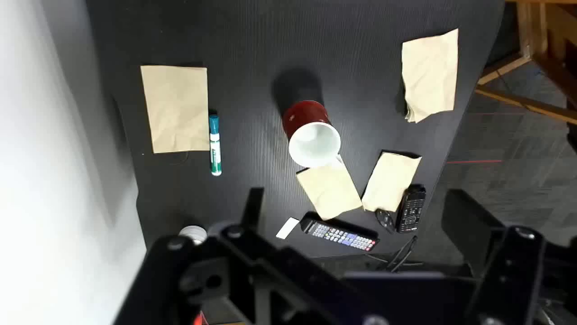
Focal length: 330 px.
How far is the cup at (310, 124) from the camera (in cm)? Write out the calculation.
True span ≈ 12.9 cm
Edge pixels: (304, 100), (320, 166)
Apparent span = √((320 - 304)² + (166 - 100)²) = 68 px
Depth = focal length × true span / apparent span = 330 × 12.9 / 68 = 62.6 cm
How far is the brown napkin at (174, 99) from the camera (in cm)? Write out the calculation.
True span ≈ 16.3 cm
Edge pixels: (173, 66), (177, 151)
Apparent span = √((177 - 173)² + (151 - 66)²) = 85 px
Depth = focal length × true span / apparent span = 330 × 16.3 / 85 = 63.3 cm
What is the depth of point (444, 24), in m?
0.588
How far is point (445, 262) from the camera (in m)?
2.534
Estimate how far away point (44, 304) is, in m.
0.583
